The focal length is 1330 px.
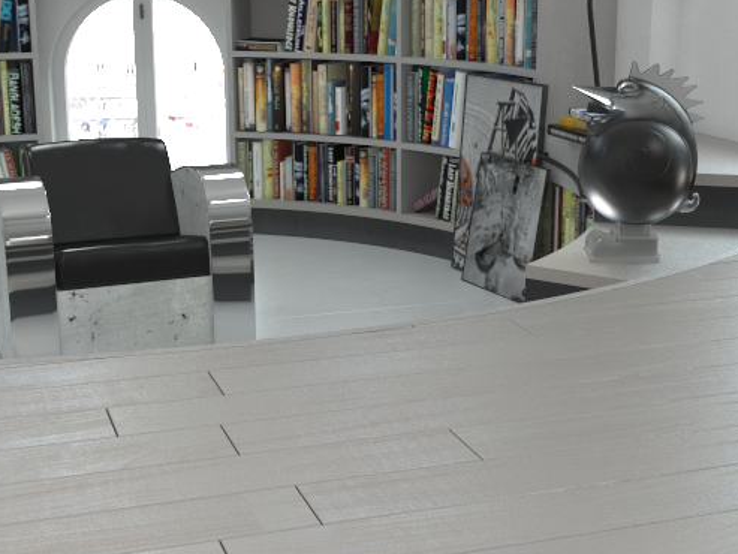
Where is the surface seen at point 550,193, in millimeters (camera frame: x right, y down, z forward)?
(737, -338, 5384)

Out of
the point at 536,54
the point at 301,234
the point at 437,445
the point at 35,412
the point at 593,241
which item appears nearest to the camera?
the point at 437,445

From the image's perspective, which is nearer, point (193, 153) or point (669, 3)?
point (669, 3)

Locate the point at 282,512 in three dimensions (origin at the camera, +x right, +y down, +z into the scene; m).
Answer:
(-0.11, 0.30, 1.69)

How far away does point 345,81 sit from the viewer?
6.41m

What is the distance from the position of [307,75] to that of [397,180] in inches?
27.1

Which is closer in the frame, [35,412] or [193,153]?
[35,412]

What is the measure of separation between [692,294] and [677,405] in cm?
70

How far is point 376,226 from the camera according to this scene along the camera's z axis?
20.7 feet

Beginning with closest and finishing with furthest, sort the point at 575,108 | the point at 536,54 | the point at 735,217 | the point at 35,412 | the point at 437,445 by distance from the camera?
the point at 437,445, the point at 35,412, the point at 735,217, the point at 575,108, the point at 536,54

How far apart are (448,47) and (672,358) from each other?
380 centimetres

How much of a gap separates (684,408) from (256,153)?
468 cm

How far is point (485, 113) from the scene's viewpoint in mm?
5611

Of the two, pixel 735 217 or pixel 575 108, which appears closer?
pixel 735 217

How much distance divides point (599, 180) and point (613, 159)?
0.24 feet

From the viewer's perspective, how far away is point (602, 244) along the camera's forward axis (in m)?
3.73

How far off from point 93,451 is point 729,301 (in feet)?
4.52

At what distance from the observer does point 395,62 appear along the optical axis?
19.9 ft

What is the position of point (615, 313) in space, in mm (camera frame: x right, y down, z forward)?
(484, 72, 2591)

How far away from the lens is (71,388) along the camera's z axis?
7.12ft

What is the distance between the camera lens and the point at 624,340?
2.41 m

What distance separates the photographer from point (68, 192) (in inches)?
185

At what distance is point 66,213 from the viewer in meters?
4.68
